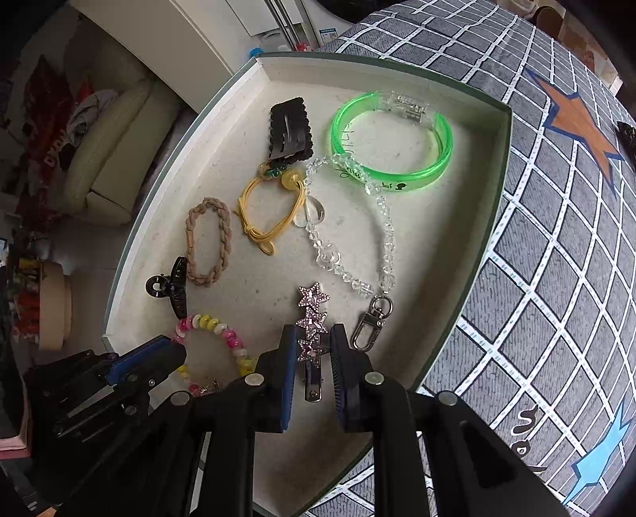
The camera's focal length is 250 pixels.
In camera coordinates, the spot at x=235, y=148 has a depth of 17cm.
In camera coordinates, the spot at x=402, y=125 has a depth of 14cm.
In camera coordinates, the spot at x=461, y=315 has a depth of 12cm.
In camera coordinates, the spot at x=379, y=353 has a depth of 12cm.
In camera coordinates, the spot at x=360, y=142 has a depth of 14cm.
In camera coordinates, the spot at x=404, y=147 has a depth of 13cm.
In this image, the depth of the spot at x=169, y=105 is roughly 85cm.
